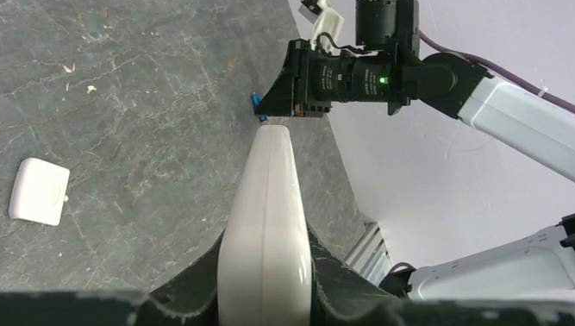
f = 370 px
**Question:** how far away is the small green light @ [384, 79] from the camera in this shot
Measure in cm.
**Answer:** 43.4

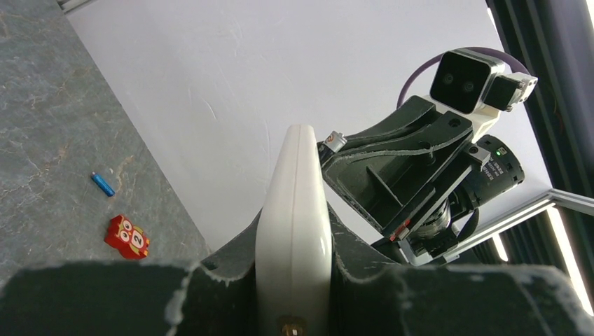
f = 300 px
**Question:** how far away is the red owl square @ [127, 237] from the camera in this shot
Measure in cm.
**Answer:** 45.8

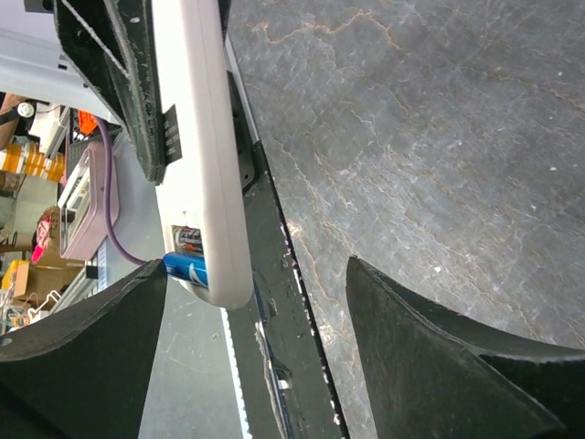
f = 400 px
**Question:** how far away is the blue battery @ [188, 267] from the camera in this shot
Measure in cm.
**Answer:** 13.9

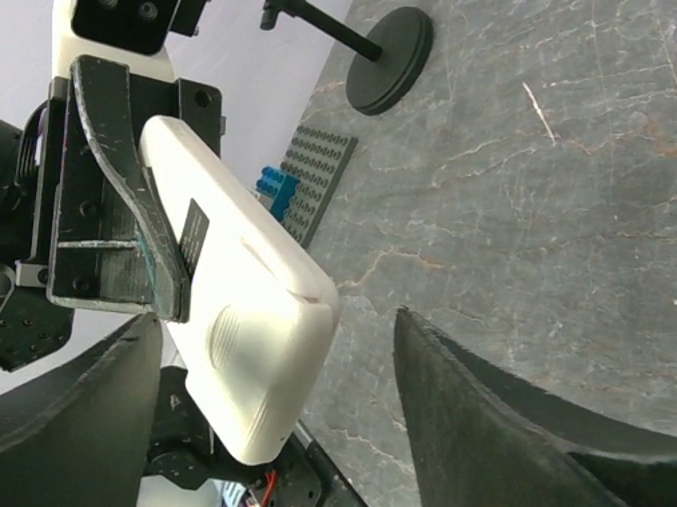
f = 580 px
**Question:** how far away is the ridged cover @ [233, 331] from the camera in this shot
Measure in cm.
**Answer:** 14.7

